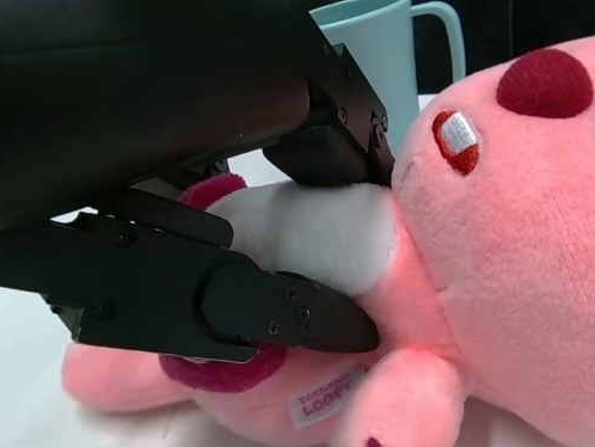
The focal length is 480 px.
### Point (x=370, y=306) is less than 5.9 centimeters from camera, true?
no

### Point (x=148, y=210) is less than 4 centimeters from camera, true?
no

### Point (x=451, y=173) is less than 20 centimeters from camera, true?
yes

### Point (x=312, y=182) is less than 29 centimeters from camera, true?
yes

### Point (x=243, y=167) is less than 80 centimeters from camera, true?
yes

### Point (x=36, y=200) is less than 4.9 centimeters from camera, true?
no

